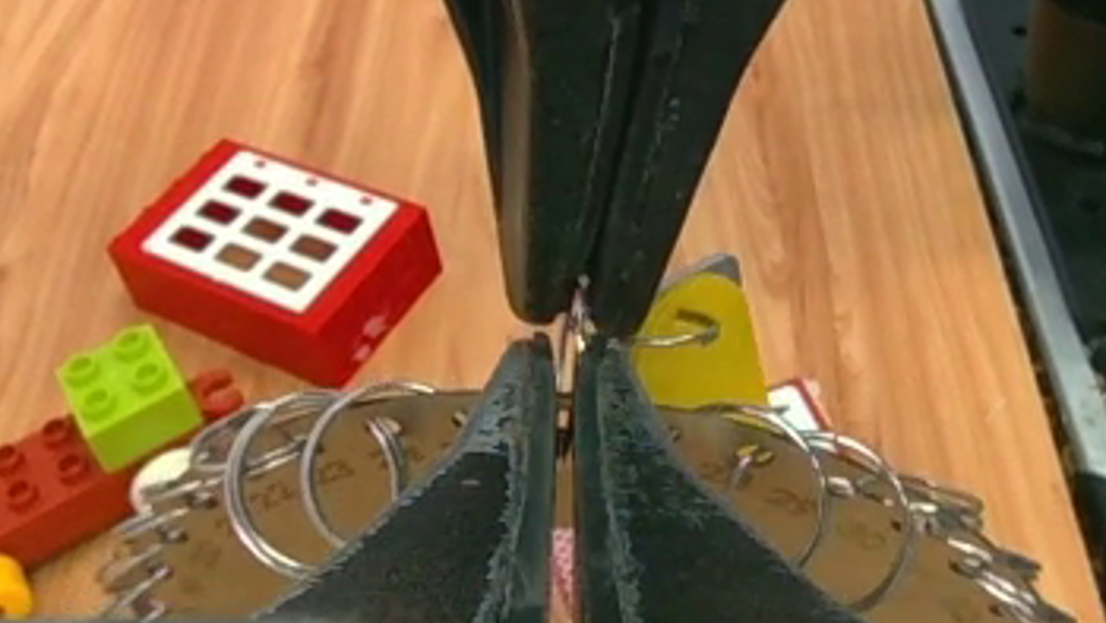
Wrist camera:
Gust hitting the small green studded brick located at <124, 384> on its outward-facing side: would it move left or right in the photo?
A. left
B. right

B

If you could just squeeze the red block located at <282, 257> through an opening, would the small green studded brick located at <124, 384> make it through that same opening?
A. yes
B. no

A

If the image were flipped top to bottom before planning, on which side, left or right, would the red block located at <282, 257> appear?
A. left
B. right

A

Which of the red block located at <282, 257> or the small green studded brick located at <124, 384> would need the larger backdrop to be photographed in full?
A. the small green studded brick
B. the red block

B

